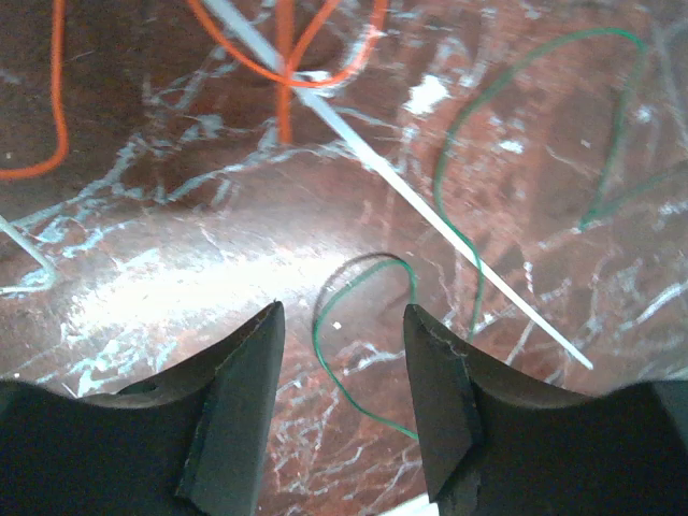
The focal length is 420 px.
Looking at pixel column 242, row 113 and pixel column 487, row 239, the one further back is pixel column 487, row 239.
The depth of pixel column 127, row 54 is 13cm.
Taking depth into account, pixel column 160, row 287 and pixel column 166, row 173 are 5cm apart.
The distance separating pixel column 487, row 239 and pixel column 294, row 182 is roughly 13cm.
Between pixel column 286, row 454 and pixel column 294, row 182, the one closer to the camera is pixel column 294, row 182.
The actual distance between pixel column 242, row 113 and pixel column 127, row 54 is close to 4cm.
